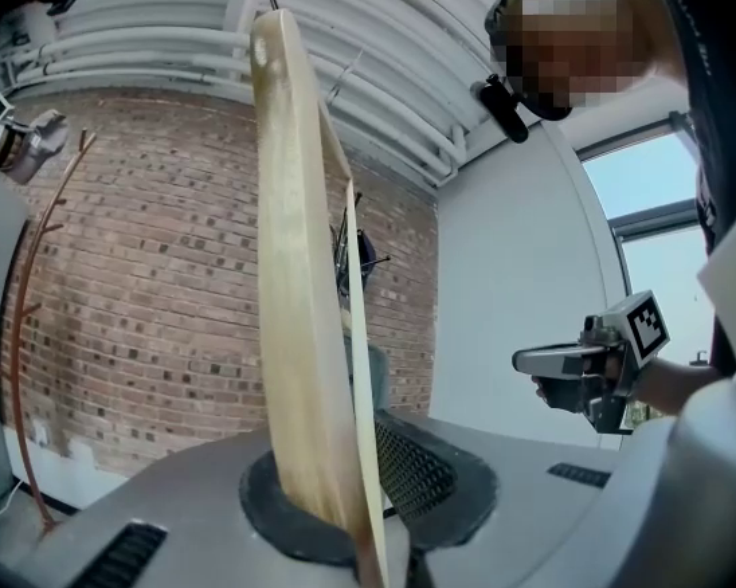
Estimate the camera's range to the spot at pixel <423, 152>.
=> Roughly 1.29m.
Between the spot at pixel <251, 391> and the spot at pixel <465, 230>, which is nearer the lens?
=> That would be the spot at pixel <251, 391>.
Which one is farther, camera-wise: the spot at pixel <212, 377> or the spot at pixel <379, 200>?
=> I think the spot at pixel <379, 200>.
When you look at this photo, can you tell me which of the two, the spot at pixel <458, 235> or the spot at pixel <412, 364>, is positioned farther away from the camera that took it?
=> I think the spot at pixel <458, 235>.
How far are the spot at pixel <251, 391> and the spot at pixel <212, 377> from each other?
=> About 0.18m apart.
